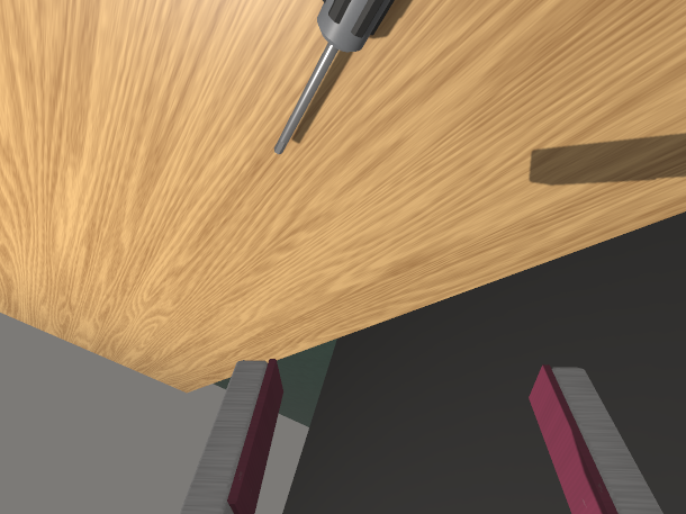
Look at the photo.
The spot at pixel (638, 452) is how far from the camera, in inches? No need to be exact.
16 inches
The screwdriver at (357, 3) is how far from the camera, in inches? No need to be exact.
5 inches
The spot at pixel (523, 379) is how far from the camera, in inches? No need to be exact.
22 inches
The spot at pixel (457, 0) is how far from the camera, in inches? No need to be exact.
5 inches
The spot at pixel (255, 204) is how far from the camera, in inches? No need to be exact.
10 inches
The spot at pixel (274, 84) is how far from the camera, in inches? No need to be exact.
7 inches
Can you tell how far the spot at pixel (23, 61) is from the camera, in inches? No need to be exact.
9 inches
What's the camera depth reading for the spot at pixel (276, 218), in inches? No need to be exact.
11 inches
